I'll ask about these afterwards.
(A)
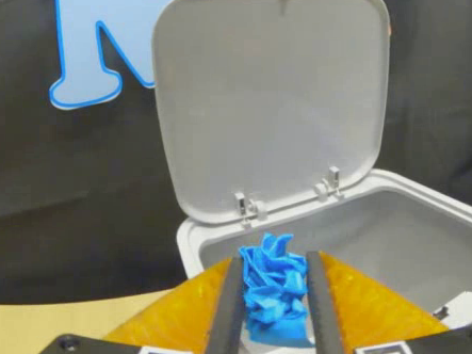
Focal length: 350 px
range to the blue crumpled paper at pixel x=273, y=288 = 13.2 cm.
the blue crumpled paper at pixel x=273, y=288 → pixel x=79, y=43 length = 50.3 cm.
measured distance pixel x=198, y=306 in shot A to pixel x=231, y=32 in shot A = 20.3 cm.
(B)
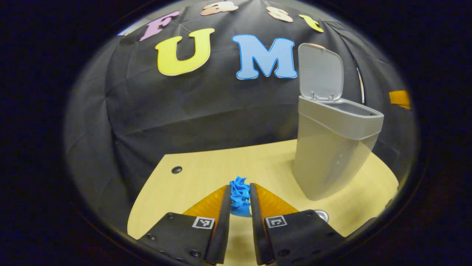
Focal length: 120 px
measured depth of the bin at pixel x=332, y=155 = 18.4 cm.
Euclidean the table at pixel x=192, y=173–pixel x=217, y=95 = 43.5 cm.
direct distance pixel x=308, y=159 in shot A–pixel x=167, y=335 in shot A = 24.2 cm.
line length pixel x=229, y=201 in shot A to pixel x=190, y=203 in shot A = 3.3 cm.
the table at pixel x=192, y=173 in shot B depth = 43.7 cm.
